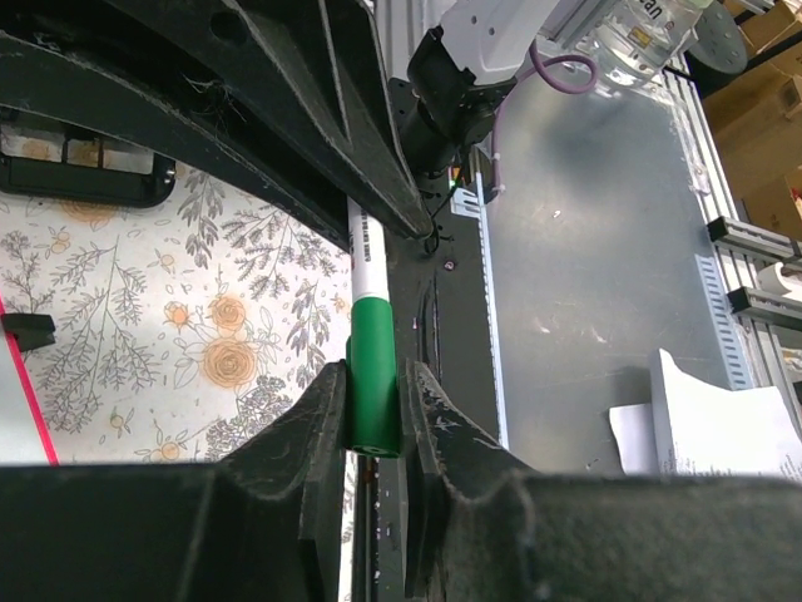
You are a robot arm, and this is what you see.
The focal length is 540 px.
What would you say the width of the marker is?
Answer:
10 mm
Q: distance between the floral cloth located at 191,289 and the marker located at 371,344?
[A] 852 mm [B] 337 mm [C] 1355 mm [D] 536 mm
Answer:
[B]
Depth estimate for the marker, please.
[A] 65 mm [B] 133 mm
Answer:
[B]
